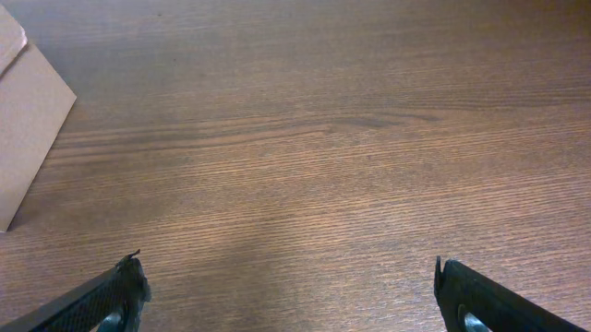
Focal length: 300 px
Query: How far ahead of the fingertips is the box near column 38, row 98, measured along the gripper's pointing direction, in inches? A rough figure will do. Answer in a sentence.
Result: Only counting the approach direction, the box near column 38, row 98 is forward of the fingertip plane by 6 inches.
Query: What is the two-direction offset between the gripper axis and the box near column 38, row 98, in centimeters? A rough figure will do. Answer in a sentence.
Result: The alignment correction needed for the box near column 38, row 98 in the gripper frame is 20 centimeters left and 2 centimeters up.
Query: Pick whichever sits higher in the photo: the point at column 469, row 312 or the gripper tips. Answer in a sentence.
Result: The gripper tips are higher in the photo.
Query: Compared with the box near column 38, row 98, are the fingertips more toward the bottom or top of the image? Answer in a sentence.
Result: The fingertips are nearer the bottom of the image than the box near column 38, row 98.
